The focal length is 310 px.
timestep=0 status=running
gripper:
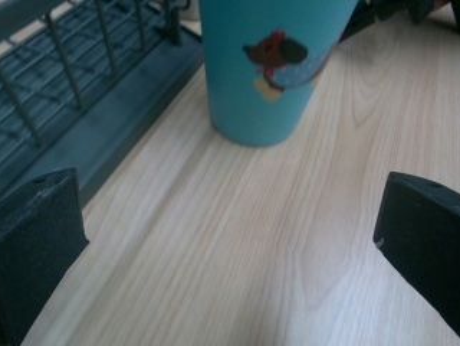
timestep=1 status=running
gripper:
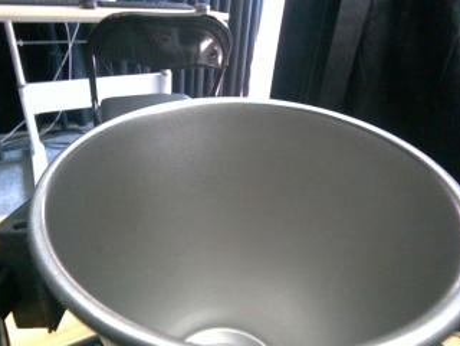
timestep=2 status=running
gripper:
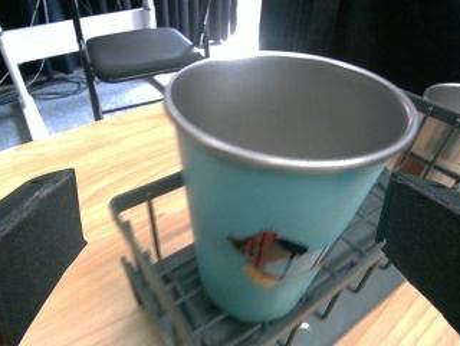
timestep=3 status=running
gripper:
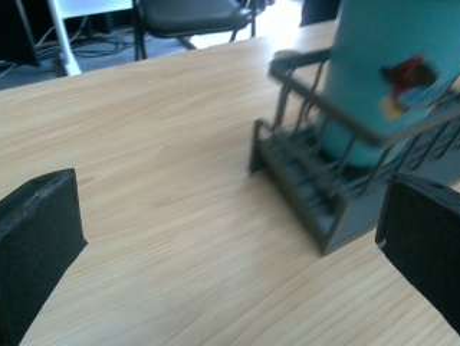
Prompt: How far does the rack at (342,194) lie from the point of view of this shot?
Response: 19.9cm

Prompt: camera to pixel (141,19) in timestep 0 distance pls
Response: 20.1cm

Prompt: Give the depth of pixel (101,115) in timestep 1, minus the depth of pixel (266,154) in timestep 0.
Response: 78.8cm

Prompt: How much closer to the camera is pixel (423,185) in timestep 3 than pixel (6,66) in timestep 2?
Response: 146.1cm

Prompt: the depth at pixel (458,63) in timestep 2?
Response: 106.3cm

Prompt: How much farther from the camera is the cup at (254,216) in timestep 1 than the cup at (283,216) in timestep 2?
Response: 2.4cm

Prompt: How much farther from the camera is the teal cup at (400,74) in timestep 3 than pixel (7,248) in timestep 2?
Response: 11.6cm

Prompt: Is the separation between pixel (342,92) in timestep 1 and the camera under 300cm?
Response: yep

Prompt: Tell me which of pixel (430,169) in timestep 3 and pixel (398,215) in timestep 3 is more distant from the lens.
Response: pixel (430,169) in timestep 3

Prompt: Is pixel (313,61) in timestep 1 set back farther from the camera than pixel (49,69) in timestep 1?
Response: nope

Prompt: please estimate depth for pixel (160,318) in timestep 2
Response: 17.4cm

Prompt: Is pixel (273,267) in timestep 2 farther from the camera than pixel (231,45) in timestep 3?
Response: nope

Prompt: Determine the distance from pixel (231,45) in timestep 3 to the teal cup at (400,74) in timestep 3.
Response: 34.8cm

